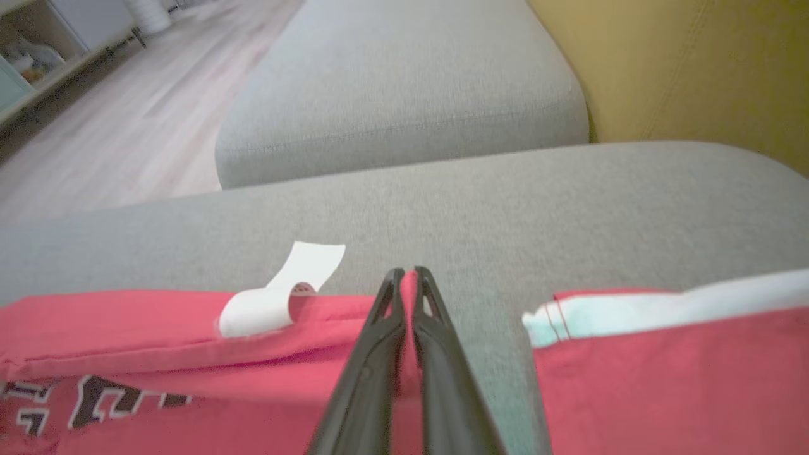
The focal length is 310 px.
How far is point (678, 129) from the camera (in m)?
0.341
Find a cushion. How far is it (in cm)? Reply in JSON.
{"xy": [414, 81], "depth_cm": 42.1}
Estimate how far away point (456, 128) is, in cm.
39.7
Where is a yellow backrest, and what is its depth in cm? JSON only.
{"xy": [689, 65], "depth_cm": 29.4}
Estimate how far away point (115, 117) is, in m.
1.458
